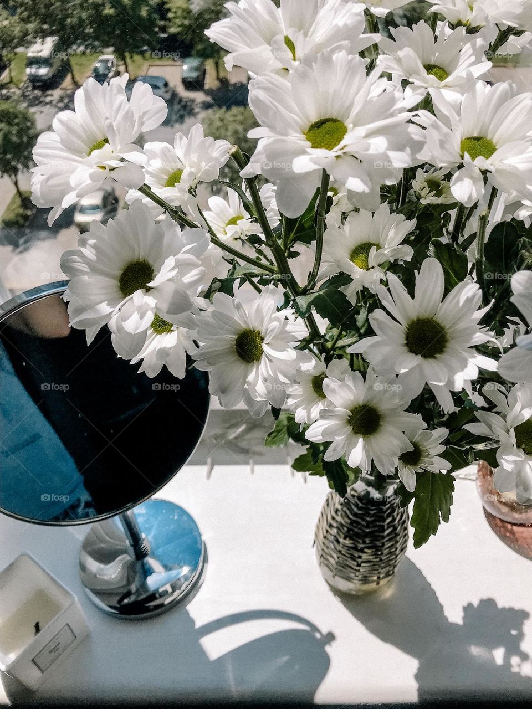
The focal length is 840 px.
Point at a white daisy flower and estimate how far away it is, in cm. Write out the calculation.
Location: (329, 129)
Edge pixels: (250, 134), (417, 127)
Span in the image = sqrt((417 - 250)^2 + (134 - 127)^2) = 167 px
Real span: about 7.7 cm
Distance = focal length * real span / span in the image = 840 * 7.7 / 167 = 38.7 cm
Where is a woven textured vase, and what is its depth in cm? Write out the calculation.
Location: (361, 539)
Edge pixels: (347, 592), (372, 489)
Span in the image = sqrt((372 - 347)^2 + (592 - 489)^2) = 106 px
Real span: about 8.3 cm
Distance = focal length * real span / span in the image = 840 * 8.3 / 106 = 65.8 cm
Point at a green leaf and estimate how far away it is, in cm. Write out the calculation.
Location: (430, 504)
Edge pixels: (417, 548), (440, 473)
Span in the image = sqrt((440 - 417)^2 + (548 - 473)^2) = 78 px
Real span: about 4.8 cm
Distance = focal length * real span / span in the image = 840 * 4.8 / 78 = 51.7 cm
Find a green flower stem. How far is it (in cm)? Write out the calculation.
Location: (275, 243)
Edge pixels: (232, 147), (320, 347)
Span in the image = sqrt((320 - 232)^2 + (347 - 147)^2) = 219 px
Real span: about 11.9 cm
Distance = focal length * real span / span in the image = 840 * 11.9 / 219 = 45.6 cm
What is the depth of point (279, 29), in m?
0.42
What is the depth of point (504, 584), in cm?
73.3
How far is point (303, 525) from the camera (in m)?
0.78
